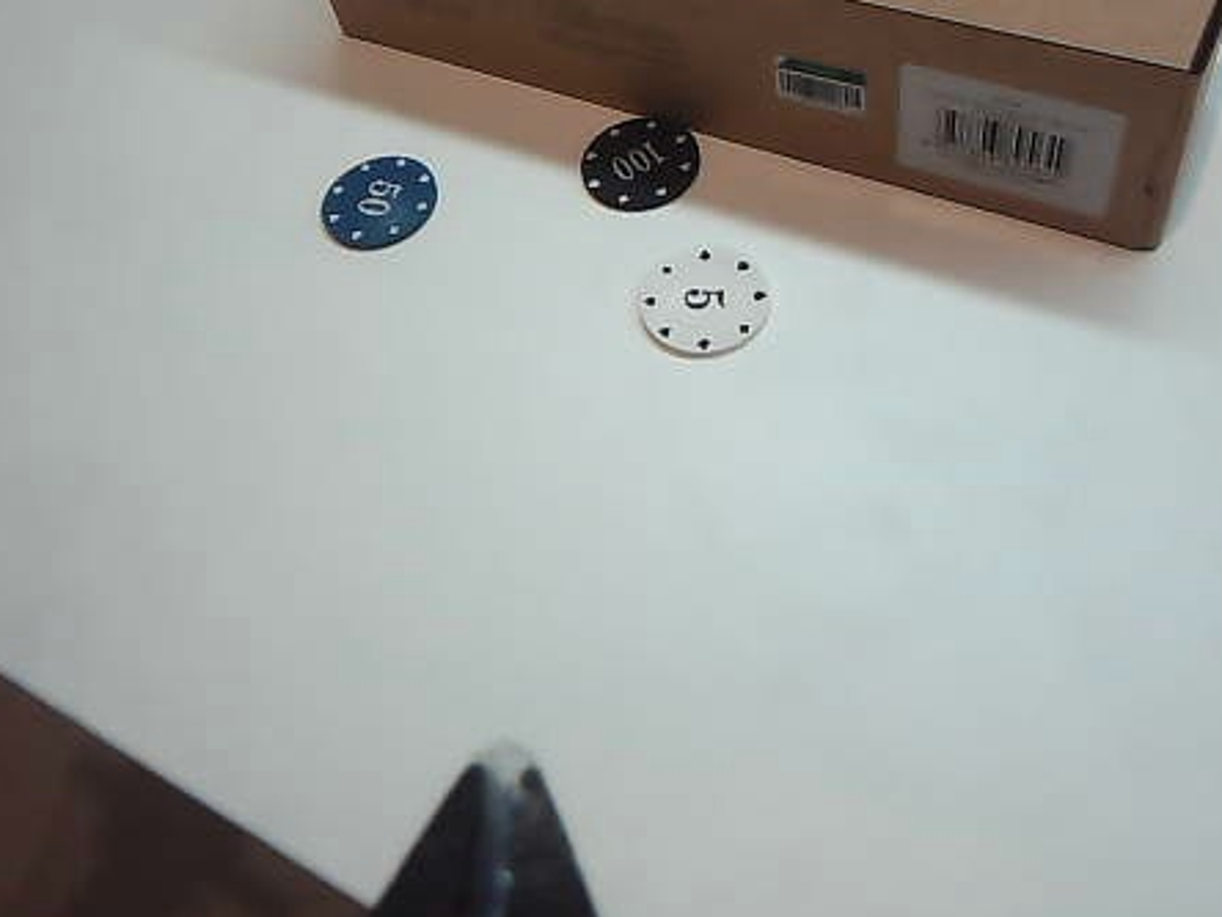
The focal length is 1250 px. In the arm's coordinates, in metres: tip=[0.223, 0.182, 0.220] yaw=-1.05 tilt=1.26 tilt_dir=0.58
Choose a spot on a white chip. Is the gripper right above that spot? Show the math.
White chip: pixel (703, 301)
Where the gripper would land: below the image
Gap right in the image: about -0.002 m
Gap up in the image: about 0.199 m
Image right, in the arm's axes = (cos(yaw), sin(yaw)) = (cos(-1.05), sin(-1.05)) = (0.498, -0.867)
Image up, in the arm's axes = (-sin(yaw), cos(yaw)) = (0.867, 0.498)
Move = gap right * image right + gap up * image up = -0.002 * (0.498, -0.867) + 0.199 * (0.867, 0.498) = (0.172, 0.101) m
New position = tip + move = (0.223, 0.182) + (0.172, 0.101) = (0.395, 0.283) m
Distance to move = sqrt(0.172^2 + 0.101^2) = 0.199 m
Lined up (within 0.02 m)? 0.199 >= 0.02, so no
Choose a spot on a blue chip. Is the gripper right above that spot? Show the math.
Blue chip: pixel (386, 196)
Where the gripper would land: below the image
Gap right in the image: about -0.105 m
Gap up in the image: about 0.253 m
Image right, in the arm's axes = (cos(yaw), sin(yaw)) = (cos(-1.05), sin(-1.05)) = (0.498, -0.867)
Image up, in the arm's axes = (-sin(yaw), cos(yaw)) = (0.867, 0.498)
Move = gap right * image right + gap up * image up = -0.105 * (0.498, -0.867) + 0.253 * (0.867, 0.498) = (0.167, 0.217) m
New position = tip + move = (0.223, 0.182) + (0.167, 0.217) = (0.390, 0.399) m
Distance to move = sqrt(0.167^2 + 0.217^2) = 0.274 m
Lined up (within 0.02 m)? 0.274 >= 0.02, so no
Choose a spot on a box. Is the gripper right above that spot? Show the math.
Box: pixel (983, 39)
Where the gripper would land: below the image
Gap right in the image: about 0.079 m
Gap up in the image: about 0.228 m
Image right, in the arm's axes = (cos(yaw), sin(yaw)) = (cos(-1.05), sin(-1.05)) = (0.498, -0.867)
Image up, in the arm's axes = (-sin(yaw), cos(yaw)) = (0.867, 0.498)
Move = gap right * image right + gap up * image up = 0.079 * (0.498, -0.867) + 0.228 * (0.867, 0.498) = (0.237, 0.045) m
New position = tip + move = (0.223, 0.182) + (0.237, 0.045) = (0.460, 0.227) m
Distance to move = sqrt(0.237^2 + 0.045^2) = 0.241 m
Lined up (within 0.02 m)? 0.241 >= 0.02, so no
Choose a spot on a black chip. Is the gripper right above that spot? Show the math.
Black chip: pixel (642, 163)
Where the gripper would land: below the image
Gap right in the image: about -0.020 m
Gap up in the image: about 0.257 m
Image right, in the arm's axes = (cos(yaw), sin(yaw)) = (cos(-1.05), sin(-1.05)) = (0.498, -0.867)
Image up, in the arm's axes = (-sin(yaw), cos(yaw)) = (0.867, 0.498)
Move = gap right * image right + gap up * image up = -0.020 * (0.498, -0.867) + 0.257 * (0.867, 0.498) = (0.213, 0.145) m
New position = tip + move = (0.223, 0.182) + (0.213, 0.145) = (0.436, 0.327) m
Distance to move = sqrt(0.213^2 + 0.145^2) = 0.258 m
Lined up (within 0.02 m)? 0.258 >= 0.02, so no
